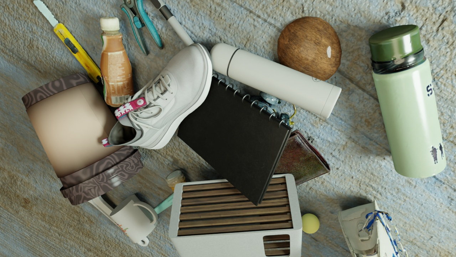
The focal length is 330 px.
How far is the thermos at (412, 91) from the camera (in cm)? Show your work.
Edge pixels: (391, 26), (426, 177)
Real span across the view ≈ 23.9 cm
Span in the image = √((426 − 391)² + (177 − 26)²) = 155 px
Depth = focal length × real span ÷ span in the image = 330 × 23.9 ÷ 155 = 50.9 cm
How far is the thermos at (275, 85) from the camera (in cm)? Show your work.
Edge pixels: (210, 54), (335, 104)
Real span across the view ≈ 22.4 cm
Span in the image = √((335 − 210)² + (104 − 54)²) = 135 px
Depth = focal length × real span ÷ span in the image = 330 × 22.4 ÷ 135 = 54.8 cm
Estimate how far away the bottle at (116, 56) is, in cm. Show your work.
Edge pixels: (108, 17), (120, 105)
Real span across the view ≈ 17.2 cm
Span in the image = √((120 − 108)² + (105 − 17)²) = 89 px
Depth = focal length × real span ÷ span in the image = 330 × 17.2 ÷ 89 = 63.8 cm
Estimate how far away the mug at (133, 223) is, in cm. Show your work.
Edge pixels: (113, 209), (147, 244)
Real span across the view ≈ 11.9 cm
Span in the image = √((147 − 113)² + (244 − 209)²) = 49 px
Depth = focal length × real span ÷ span in the image = 330 × 11.9 ÷ 49 = 80.1 cm
